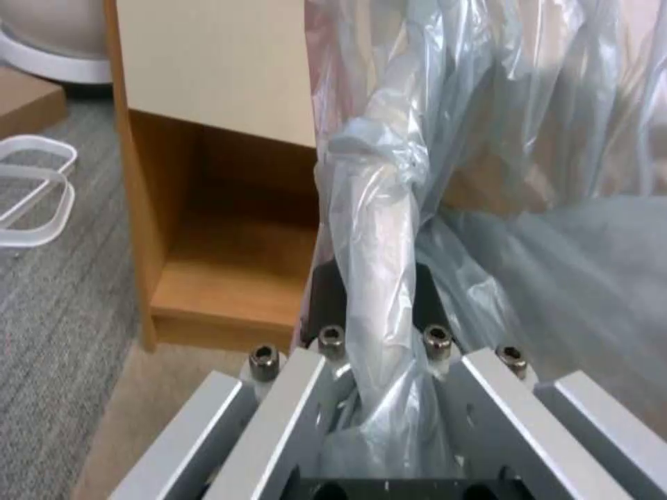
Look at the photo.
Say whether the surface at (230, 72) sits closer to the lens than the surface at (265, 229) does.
Yep
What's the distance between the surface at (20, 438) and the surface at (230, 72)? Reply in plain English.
The surface at (20, 438) and the surface at (230, 72) are 391 mm apart.
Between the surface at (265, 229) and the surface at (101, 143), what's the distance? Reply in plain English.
The estimated distance from the surface at (101, 143) to the surface at (265, 229) is 491 mm.
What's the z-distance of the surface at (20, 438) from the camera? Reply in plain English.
The surface at (20, 438) sits 384 mm from the camera.
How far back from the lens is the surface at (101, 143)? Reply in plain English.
In camera coordinates, the surface at (101, 143) has a depth of 794 mm.
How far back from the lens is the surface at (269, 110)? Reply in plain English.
The distance between the lens and the surface at (269, 110) is 334 mm.
